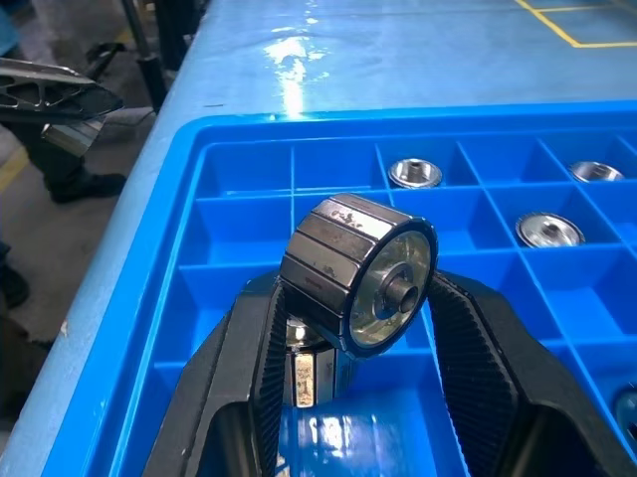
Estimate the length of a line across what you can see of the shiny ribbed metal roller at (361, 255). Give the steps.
True size ≈ 3.3 cm
Edge pixels: (331, 340), (380, 204)
Size in pixels = √((380 - 331)² + (340 - 204)²) = 145 px
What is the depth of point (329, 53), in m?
0.473
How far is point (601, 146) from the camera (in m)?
0.254
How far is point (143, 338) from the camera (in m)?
0.141
